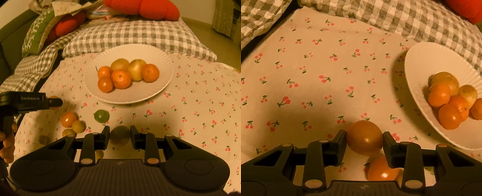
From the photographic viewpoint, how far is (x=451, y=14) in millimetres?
374

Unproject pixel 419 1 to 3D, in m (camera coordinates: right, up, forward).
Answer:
(0.137, 0.227, 0.338)

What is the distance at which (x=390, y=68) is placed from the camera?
0.28m

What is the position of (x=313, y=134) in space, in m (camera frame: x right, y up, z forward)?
(-0.056, -0.042, 0.190)

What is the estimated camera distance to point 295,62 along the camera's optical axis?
0.766 ft

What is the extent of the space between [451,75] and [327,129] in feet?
0.69

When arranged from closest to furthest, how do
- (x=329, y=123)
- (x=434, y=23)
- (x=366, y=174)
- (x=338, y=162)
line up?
(x=338, y=162) → (x=366, y=174) → (x=329, y=123) → (x=434, y=23)

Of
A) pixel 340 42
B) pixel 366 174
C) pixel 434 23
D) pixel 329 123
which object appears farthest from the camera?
pixel 434 23

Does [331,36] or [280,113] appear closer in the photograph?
[280,113]

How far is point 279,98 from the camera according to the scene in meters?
0.20

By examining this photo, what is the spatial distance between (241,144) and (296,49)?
0.537 feet

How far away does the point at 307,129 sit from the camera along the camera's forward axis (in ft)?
0.62

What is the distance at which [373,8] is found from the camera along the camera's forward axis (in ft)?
1.00

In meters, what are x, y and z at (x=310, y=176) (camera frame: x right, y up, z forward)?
(-0.022, -0.034, 0.066)

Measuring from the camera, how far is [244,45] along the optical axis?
7.26 inches

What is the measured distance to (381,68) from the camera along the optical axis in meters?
0.28

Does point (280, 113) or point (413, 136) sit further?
point (413, 136)

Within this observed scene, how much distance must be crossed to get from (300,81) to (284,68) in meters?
0.03

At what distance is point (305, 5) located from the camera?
1.007ft

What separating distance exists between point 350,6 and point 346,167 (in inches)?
11.29

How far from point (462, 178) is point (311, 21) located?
0.33m

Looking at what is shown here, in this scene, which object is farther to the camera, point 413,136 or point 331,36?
point 331,36

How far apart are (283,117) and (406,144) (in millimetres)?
148
